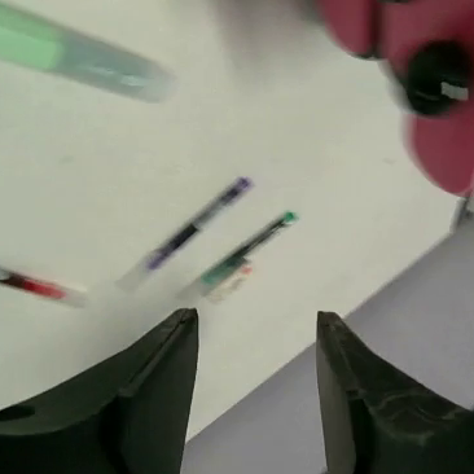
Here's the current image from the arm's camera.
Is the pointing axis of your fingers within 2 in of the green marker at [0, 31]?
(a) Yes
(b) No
(b)
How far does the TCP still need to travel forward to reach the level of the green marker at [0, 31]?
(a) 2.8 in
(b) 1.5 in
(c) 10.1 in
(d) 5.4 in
(d)
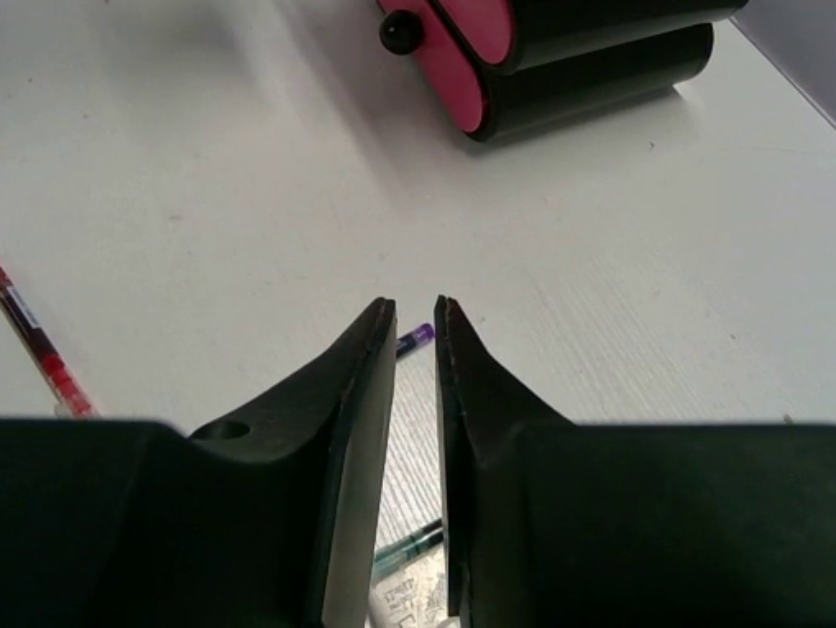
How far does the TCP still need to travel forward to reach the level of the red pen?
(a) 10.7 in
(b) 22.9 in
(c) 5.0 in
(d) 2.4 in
(d)
